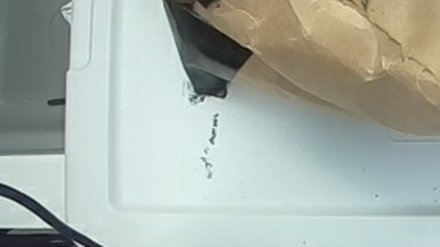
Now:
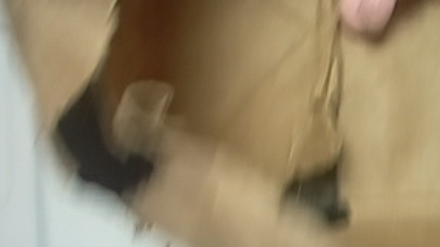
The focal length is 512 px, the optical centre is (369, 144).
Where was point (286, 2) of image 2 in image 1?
out of view
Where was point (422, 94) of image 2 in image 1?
[435, 1]
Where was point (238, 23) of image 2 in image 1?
out of view
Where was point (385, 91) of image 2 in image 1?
out of view
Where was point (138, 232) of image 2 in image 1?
[192, 103]
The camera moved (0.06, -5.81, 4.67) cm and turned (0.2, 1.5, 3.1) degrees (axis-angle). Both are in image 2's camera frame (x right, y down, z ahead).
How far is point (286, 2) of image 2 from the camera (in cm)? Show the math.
Same point in image 1: out of view, so can't triangulate
Depth by eye ~ 23.9 cm
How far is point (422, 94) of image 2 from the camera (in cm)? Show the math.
Same point in image 1: (435, 1)
Lens distortion: small
With the camera's turn undone = (435, 1) rotated by (-0.2, -1.5, -3.1) degrees = (414, 0)
Disparity in y = 0 - 94 = -94 px
Pixels from centre = 0 - 144 = -144 px
Depth = (focal length * move down - pixels from centre * move ahead) / disparity = (512 * (-5.81) - (-144) * 4.67) / (-94) = (-2974.72 - (-672.48)) / (-94) = -2302.24 / (-94) = 24.5 cm
